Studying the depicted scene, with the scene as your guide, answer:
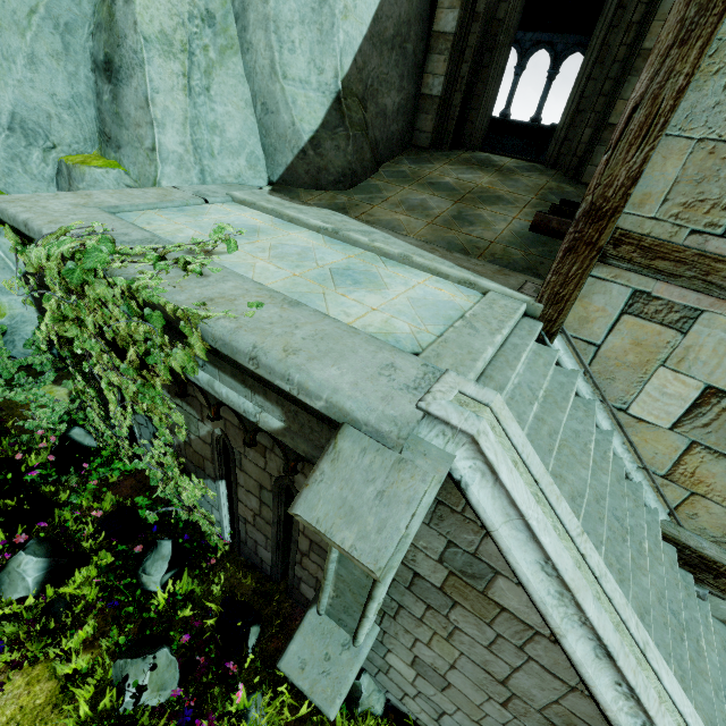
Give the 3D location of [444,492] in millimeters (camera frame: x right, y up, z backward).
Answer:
(487, -779, -2178)

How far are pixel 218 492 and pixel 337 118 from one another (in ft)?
19.7

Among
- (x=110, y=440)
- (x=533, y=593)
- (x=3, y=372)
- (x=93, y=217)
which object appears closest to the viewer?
(x=533, y=593)

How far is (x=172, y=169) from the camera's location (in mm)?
5742

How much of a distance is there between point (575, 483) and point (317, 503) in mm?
2250

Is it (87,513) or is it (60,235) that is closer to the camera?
(60,235)

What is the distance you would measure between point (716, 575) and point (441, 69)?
918 centimetres

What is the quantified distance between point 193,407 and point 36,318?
5.16m

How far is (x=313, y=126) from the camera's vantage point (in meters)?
5.93

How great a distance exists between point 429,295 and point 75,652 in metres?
5.18

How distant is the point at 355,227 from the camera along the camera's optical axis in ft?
16.9

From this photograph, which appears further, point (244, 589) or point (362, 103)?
point (362, 103)

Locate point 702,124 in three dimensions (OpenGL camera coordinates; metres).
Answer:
(2.62, 1.84, -2.80)

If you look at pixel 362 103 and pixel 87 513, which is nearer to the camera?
pixel 87 513

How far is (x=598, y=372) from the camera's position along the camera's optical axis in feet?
12.9

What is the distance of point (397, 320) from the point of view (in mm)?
3258

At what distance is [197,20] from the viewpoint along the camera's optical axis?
210 inches

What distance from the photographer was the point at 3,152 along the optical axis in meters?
5.95

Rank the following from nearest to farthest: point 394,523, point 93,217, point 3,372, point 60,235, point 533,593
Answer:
point 394,523
point 533,593
point 60,235
point 93,217
point 3,372

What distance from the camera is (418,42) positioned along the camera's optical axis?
718cm

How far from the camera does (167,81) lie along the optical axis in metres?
5.25

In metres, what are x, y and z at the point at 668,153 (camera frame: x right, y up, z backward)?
(2.50, 1.71, -2.97)

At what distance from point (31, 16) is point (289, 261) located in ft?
18.3
